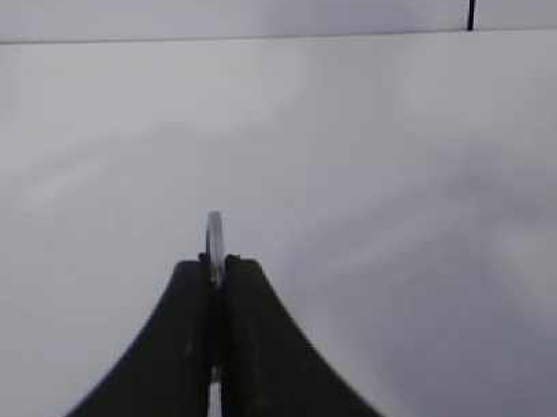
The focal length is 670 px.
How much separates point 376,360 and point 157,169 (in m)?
0.176

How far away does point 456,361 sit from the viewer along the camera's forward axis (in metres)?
0.329

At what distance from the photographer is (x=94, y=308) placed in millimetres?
371

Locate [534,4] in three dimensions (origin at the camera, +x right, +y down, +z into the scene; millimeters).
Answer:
(151, -122, 408)

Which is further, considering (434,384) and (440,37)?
(440,37)

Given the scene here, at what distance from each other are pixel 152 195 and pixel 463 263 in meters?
0.182

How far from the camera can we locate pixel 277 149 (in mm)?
409

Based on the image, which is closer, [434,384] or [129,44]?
[434,384]

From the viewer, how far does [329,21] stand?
17.42 inches

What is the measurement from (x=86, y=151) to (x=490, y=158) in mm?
249

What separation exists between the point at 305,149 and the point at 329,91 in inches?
1.80

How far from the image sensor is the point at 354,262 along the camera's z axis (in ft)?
1.190

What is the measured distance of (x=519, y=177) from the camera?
1.223 feet

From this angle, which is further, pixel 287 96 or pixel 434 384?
pixel 287 96

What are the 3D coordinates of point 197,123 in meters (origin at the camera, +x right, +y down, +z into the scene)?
(-0.053, -0.055, 0.429)

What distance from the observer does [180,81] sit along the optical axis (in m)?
0.452

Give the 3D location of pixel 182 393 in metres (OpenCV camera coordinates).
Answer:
(-0.011, 0.021, 0.078)

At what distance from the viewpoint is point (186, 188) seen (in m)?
0.404

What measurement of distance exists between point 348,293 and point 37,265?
0.602 feet

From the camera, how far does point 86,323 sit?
0.367 metres
